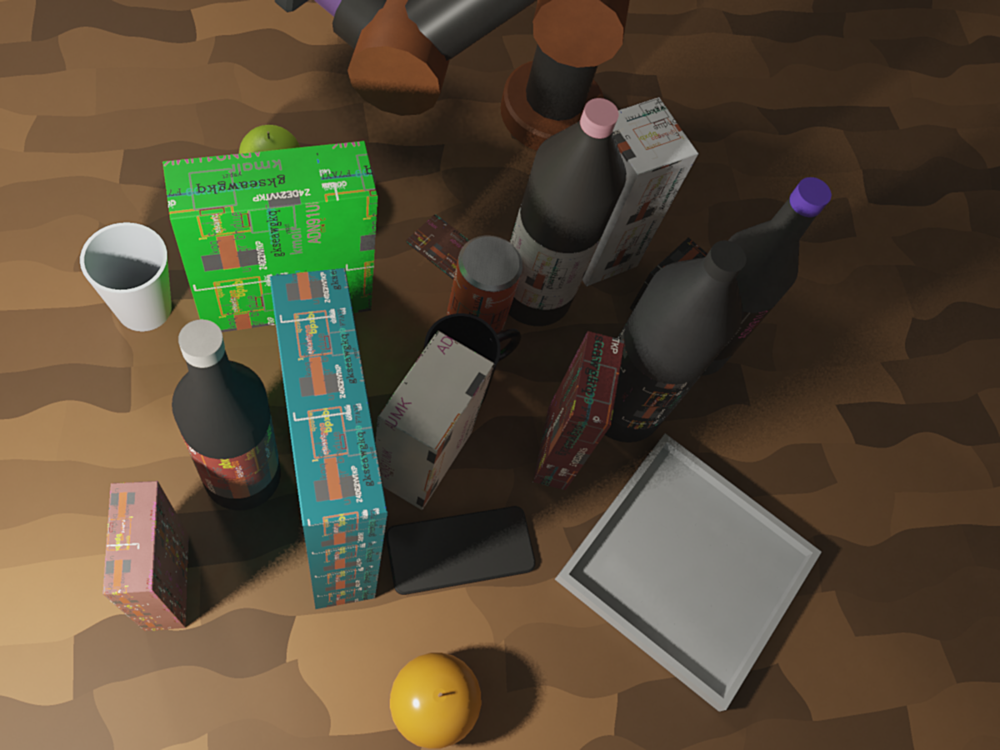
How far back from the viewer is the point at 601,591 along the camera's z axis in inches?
36.75

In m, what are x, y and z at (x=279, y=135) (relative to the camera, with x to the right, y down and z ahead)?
(-0.246, -0.267, 1.034)

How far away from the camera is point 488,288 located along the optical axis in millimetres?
926

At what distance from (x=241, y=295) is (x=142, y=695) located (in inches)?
15.21

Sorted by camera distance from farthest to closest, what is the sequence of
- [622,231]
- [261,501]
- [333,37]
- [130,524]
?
[333,37] > [622,231] > [261,501] > [130,524]

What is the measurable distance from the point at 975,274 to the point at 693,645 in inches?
24.78

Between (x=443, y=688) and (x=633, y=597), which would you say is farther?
(x=633, y=597)

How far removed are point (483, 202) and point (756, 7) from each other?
21.46 inches

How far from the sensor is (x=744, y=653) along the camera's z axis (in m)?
0.929

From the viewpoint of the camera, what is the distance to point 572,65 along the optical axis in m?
1.033

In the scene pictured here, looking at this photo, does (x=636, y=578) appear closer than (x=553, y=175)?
No

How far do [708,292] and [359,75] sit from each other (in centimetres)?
45.1

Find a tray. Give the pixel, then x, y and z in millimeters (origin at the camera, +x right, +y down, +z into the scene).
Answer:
(690, 571), at (197, 203, 956)

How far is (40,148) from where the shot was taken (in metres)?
1.053

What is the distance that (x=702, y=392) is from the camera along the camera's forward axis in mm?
1050

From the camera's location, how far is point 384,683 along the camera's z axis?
2.848 ft

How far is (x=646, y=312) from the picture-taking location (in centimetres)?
81.8

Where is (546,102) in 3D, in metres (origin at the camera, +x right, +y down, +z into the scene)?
(0.056, -0.328, 1.117)
